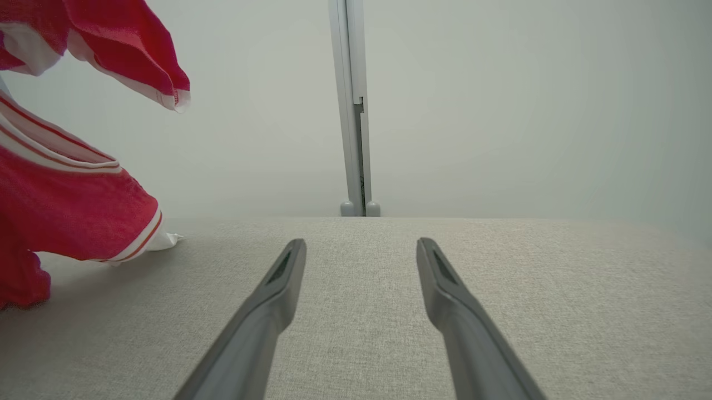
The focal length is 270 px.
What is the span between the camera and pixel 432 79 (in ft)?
1.91

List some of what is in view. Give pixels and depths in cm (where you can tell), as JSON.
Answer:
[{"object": "bare table", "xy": [556, 289], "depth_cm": 25.3}, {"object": "garment", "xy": [67, 216]}, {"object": "grey post", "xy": [354, 111], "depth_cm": 64.4}]

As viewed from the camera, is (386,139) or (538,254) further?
(386,139)

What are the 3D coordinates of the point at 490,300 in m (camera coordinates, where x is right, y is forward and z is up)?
(0.122, 0.245, -0.088)

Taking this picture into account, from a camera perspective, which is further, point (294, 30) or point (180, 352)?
point (294, 30)

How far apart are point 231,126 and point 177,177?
25.2cm

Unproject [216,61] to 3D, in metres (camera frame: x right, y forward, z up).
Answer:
(-0.320, 0.628, 0.329)

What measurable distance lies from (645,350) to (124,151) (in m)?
1.09

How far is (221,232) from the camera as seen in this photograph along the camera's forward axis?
0.40 m

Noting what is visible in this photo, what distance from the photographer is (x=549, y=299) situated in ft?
0.80

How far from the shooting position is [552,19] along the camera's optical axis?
1.642 ft

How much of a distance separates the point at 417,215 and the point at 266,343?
701mm

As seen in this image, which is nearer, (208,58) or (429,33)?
(429,33)

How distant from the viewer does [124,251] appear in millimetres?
274

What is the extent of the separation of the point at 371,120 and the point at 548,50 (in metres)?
0.38

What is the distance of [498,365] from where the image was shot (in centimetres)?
5.8

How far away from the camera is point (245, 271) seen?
0.987ft

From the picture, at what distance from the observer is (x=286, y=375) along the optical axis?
19.0 cm
